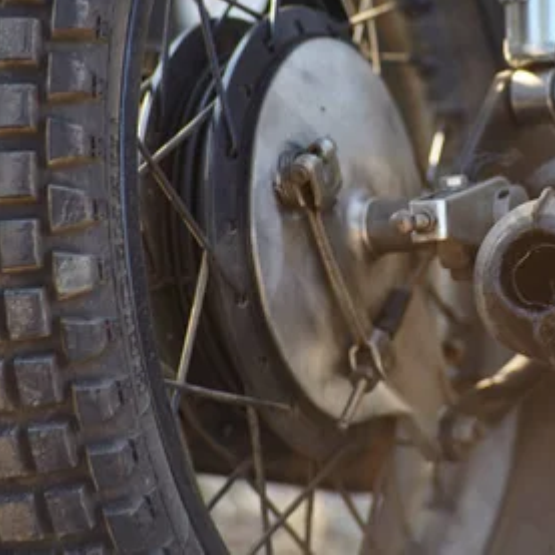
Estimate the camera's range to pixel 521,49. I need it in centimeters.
123.2
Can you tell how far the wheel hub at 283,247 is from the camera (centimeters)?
117.8
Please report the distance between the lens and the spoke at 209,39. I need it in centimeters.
118.1
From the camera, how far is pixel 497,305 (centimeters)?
107.6
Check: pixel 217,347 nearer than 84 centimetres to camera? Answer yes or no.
No.
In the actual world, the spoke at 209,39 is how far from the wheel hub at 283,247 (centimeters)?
10.7
